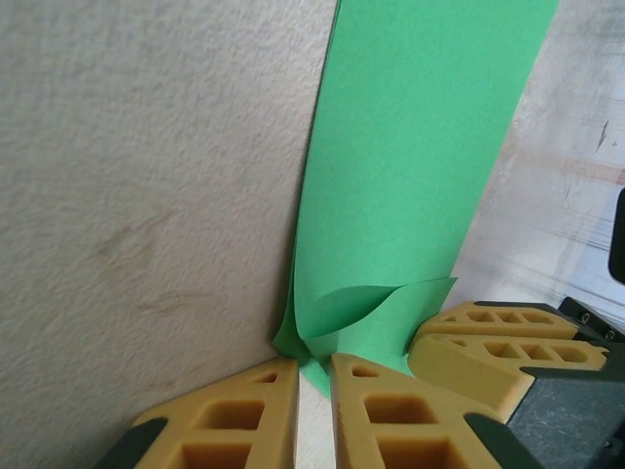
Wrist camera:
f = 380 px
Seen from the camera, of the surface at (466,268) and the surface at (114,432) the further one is the surface at (466,268).
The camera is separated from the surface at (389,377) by 8 cm.
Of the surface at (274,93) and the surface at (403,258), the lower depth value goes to the surface at (274,93).
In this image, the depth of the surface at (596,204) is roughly 47 cm.
